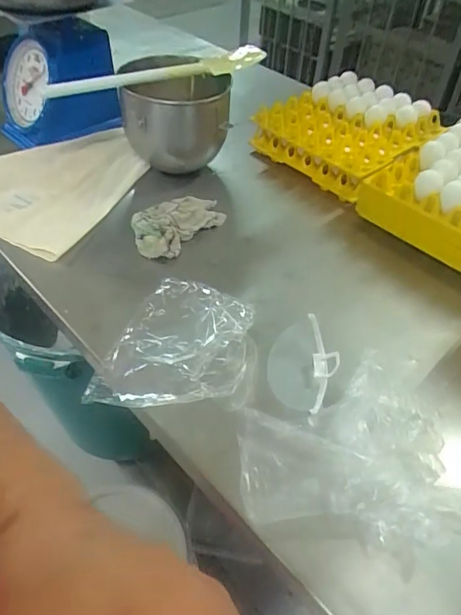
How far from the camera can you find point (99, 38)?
88.3cm

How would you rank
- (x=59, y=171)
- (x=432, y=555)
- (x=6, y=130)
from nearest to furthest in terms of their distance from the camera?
(x=432, y=555) < (x=59, y=171) < (x=6, y=130)

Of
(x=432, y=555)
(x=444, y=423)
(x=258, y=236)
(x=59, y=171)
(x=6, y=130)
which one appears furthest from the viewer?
(x=6, y=130)

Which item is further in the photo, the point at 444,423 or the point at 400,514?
the point at 444,423

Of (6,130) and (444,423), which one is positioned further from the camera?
(6,130)

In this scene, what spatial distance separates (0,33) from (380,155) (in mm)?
1036

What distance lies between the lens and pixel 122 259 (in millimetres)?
791

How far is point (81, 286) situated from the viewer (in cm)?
74.1

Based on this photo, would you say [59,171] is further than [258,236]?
Yes

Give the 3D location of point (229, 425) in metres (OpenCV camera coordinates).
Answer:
(-0.001, 0.131, 0.520)

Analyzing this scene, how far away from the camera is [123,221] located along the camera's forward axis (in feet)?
2.762

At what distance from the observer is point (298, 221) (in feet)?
2.876

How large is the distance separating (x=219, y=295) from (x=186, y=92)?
49.6 centimetres

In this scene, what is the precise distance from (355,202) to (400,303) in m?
0.246

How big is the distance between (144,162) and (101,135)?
158 millimetres

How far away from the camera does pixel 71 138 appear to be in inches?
41.27

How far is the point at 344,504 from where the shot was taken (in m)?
0.480

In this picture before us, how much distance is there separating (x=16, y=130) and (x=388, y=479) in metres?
1.006

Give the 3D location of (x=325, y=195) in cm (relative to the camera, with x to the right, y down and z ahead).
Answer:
(18.8, -22.0, 92.7)

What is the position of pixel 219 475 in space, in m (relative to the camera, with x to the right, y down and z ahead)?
(-0.012, 0.184, 0.513)

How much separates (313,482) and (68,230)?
1.966 feet

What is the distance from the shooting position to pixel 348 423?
51.3 centimetres

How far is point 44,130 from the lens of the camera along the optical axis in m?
0.985
